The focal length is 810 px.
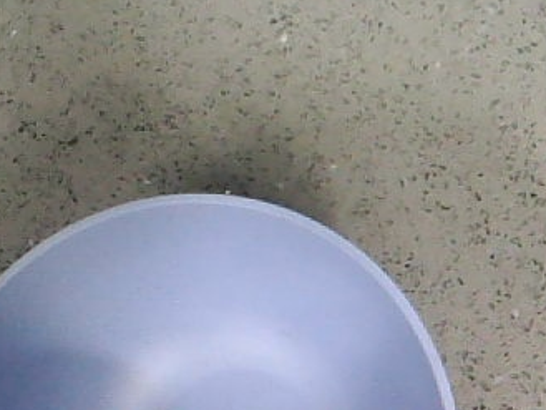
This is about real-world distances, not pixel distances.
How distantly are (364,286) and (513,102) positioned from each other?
4.76 inches

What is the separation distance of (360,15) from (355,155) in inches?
2.42

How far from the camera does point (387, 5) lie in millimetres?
336

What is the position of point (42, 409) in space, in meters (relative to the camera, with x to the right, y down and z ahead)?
(-0.071, 0.064, 0.260)

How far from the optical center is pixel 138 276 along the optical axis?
0.860 feet

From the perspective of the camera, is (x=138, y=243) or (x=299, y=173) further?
(x=299, y=173)

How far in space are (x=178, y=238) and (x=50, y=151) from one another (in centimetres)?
11.2

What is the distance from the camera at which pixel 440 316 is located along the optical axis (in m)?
0.290

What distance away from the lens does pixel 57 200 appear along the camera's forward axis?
1.099ft

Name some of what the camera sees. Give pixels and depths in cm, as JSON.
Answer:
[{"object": "light-blue bowl", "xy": [155, 374], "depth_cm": 29.1}]

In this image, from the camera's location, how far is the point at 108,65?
35.1cm

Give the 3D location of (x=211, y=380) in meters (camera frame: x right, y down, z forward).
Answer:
(-0.022, 0.063, 0.291)

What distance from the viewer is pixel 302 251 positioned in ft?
0.804

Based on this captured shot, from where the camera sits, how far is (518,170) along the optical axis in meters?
0.302

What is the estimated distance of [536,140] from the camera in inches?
11.99

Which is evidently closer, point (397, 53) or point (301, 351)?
point (301, 351)

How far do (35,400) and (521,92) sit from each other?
0.207 m

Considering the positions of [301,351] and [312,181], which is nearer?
[301,351]
